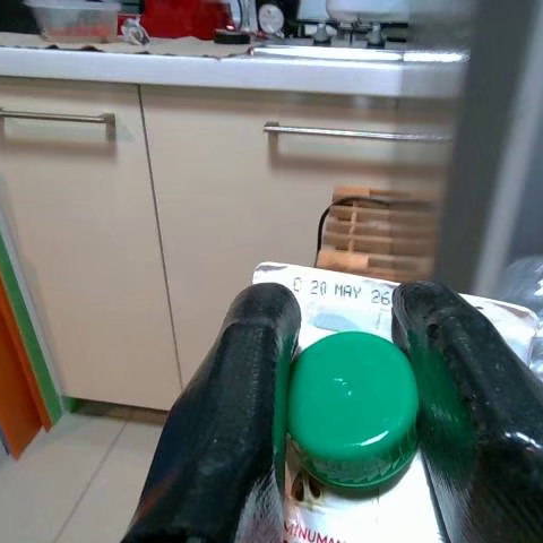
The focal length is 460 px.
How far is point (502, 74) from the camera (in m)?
0.171
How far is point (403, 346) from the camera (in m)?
0.096
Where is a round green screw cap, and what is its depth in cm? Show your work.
Pixel: (354, 393)
Endpoints: (348, 486), (356, 333)
Size in pixels = sqrt((356 - 348)**2 + (486 - 333)**2) = 153 px
True size ~ 2.8 cm
Distance = focal length * true size / size in pixels = 460 * 2.8 / 153 = 8.4 cm
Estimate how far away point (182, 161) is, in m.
0.682
